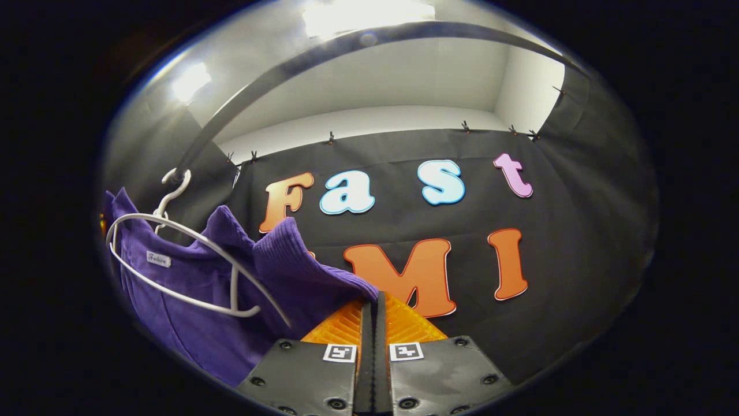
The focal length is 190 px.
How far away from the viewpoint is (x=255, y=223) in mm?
823

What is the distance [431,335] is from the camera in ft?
0.24

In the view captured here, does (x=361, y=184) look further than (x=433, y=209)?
Yes

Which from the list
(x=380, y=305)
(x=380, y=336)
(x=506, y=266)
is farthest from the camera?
(x=506, y=266)

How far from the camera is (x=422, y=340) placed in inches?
2.80

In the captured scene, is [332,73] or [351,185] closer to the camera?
[351,185]

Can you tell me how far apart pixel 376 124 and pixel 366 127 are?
0.11 meters

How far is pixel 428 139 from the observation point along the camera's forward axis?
896 mm

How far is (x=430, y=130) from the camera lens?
3.063 ft

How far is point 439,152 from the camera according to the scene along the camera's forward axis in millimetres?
843

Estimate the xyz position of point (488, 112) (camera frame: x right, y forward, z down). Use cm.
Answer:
(156.4, 176.9, -151.1)

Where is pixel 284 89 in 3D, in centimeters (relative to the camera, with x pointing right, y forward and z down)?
(-99.6, 151.0, -160.1)

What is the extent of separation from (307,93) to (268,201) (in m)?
1.69

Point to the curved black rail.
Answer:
(323,55)

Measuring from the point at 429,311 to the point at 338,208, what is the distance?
1.925 feet

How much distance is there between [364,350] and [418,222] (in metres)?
0.66

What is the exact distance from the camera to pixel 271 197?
88.0cm

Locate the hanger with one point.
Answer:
[190, 236]

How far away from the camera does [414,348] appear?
61 mm
